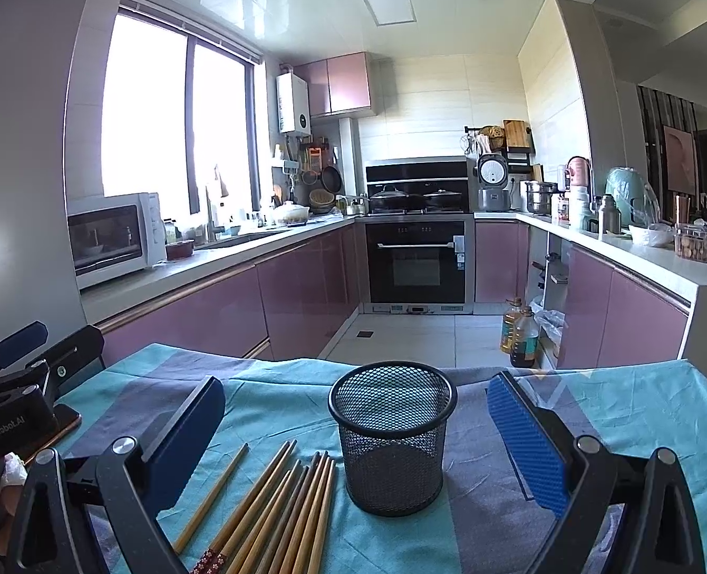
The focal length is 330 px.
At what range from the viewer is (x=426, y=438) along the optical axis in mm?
177

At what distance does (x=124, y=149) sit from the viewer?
1126 millimetres

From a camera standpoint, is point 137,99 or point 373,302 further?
point 373,302

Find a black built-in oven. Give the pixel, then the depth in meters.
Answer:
(417, 261), 2.368 meters

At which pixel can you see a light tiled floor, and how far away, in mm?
[420,335], 2108 mm

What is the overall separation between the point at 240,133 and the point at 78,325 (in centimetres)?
210.1

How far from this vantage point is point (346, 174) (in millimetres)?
2786

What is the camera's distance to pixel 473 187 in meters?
2.466

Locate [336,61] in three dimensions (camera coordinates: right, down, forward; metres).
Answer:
(-0.150, -1.943, 2.294)

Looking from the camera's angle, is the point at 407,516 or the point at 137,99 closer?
the point at 407,516

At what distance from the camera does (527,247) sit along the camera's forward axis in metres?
2.001

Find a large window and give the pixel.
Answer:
[177,114]

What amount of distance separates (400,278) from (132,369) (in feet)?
7.060

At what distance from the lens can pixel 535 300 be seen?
68.78 inches

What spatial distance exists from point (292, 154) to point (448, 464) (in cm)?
260.5

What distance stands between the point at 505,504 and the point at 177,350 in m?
0.530

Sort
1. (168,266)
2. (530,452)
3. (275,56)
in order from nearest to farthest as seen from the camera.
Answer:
(530,452) → (168,266) → (275,56)

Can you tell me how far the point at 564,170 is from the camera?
4.922 feet

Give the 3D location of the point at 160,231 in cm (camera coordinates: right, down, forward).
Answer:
(-63.5, -18.3, 92.0)

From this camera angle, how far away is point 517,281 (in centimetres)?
218.9
